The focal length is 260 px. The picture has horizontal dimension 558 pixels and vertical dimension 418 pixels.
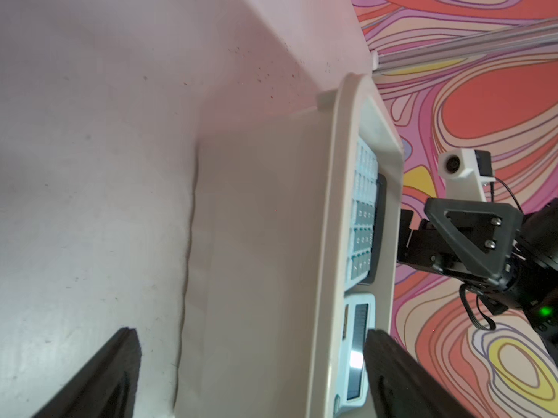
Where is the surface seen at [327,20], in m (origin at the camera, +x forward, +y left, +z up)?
(0.441, -0.083, 0.309)

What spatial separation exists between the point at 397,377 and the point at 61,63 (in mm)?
211

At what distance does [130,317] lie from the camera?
0.608 ft

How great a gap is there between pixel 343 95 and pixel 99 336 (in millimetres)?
210

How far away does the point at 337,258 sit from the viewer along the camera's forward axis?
0.13 m

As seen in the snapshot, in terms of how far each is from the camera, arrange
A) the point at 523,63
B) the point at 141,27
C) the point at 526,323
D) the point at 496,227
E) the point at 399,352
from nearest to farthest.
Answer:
the point at 399,352 < the point at 141,27 < the point at 496,227 < the point at 526,323 < the point at 523,63

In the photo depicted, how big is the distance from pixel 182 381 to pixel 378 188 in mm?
255

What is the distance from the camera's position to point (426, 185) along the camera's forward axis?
0.70m

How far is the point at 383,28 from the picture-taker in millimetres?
656

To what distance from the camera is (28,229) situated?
0.13m

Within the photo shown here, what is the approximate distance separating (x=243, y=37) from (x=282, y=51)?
0.08 metres

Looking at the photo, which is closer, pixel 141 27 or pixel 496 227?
pixel 141 27

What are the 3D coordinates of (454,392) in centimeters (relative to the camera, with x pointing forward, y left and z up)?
(64.3, -41.3, -40.5)

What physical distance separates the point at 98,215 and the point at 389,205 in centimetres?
27.3

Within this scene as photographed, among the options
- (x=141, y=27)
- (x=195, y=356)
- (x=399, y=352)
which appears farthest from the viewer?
(x=195, y=356)

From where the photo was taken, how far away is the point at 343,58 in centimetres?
52.5

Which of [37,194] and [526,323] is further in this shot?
[526,323]

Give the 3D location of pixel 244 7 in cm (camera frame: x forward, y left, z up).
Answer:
(25.9, 3.6, 19.7)

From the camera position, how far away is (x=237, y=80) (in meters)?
0.26

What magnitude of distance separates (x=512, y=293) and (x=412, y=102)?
59.0cm

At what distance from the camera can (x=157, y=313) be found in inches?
8.06

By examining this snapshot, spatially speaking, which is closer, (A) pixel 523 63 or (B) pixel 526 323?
(B) pixel 526 323

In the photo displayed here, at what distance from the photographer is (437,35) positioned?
0.67 meters
